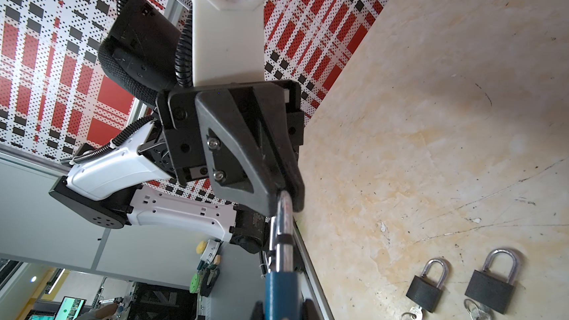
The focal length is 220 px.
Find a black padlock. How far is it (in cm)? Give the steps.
Location: (490, 291)
Opposite edges: (483, 304), (508, 249)
Size in the image = sqrt((508 - 483)^2 + (304 - 249)^2) = 60 px
True size: about 6.0 cm
Distance = focal length * true size / size in the image = 220 * 6.0 / 60 = 22.0 cm
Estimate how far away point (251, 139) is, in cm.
11.4
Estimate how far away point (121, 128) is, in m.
0.629
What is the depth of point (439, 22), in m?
0.408
